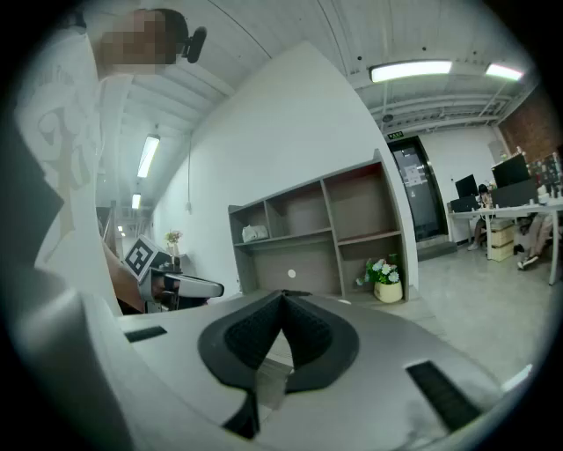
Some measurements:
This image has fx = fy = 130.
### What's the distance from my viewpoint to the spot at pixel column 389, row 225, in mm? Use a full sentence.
Relative to the camera, the spot at pixel column 389, row 225 sits at a depth of 503 millimetres.

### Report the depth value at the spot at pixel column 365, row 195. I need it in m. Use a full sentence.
The distance between the lens and the spot at pixel column 365, row 195 is 0.56 metres.

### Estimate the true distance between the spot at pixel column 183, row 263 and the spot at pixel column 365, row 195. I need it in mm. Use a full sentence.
The spot at pixel column 365, row 195 lies at a distance from the spot at pixel column 183, row 263 of about 2332 millimetres.

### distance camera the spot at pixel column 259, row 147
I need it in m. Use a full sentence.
The estimated depth of the spot at pixel column 259, row 147 from the camera is 0.89 metres.

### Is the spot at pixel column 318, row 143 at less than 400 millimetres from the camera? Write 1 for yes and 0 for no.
0

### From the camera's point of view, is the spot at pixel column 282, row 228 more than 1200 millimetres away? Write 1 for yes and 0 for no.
0

